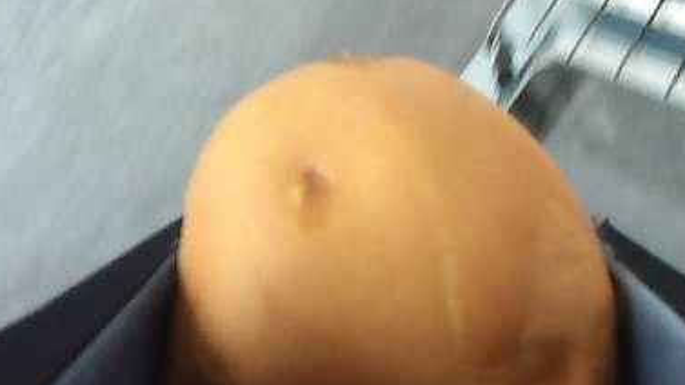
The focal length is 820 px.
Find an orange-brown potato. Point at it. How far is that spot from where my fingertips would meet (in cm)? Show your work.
Where the fingertips would meet: at (399, 237), depth ~ 13.4 cm
Orange-brown potato: at (395, 282), depth ~ 8.7 cm
Ahead = object depth - fingertip depth = 8.7 - 13.4 = -4.7 cm
Right of the fingertips ~ 0.0 cm
Down from the fingertips ~ -0.4 cm
Straight-line distance = sqrt(ahead**2 + right**2 + down**2) = sqrt((-4.7)**2 + 0.0**2 + (-0.4)**2) = 4.7 cm
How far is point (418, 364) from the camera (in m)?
0.086
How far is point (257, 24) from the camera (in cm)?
58.3
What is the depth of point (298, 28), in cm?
56.3
